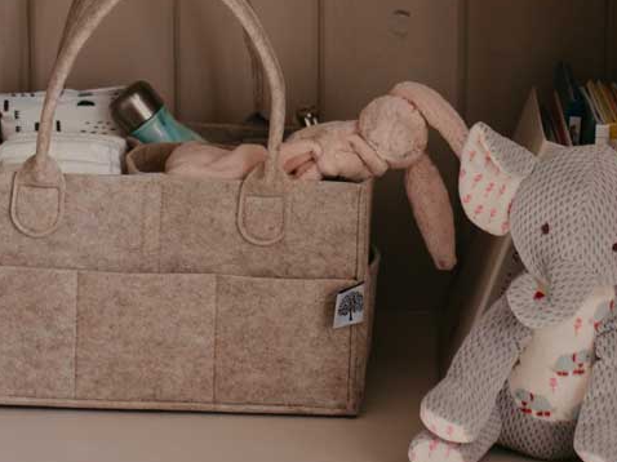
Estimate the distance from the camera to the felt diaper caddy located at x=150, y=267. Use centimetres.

Approximately 211cm.

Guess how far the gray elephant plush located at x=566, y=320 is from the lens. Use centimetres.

Approximately 204cm.

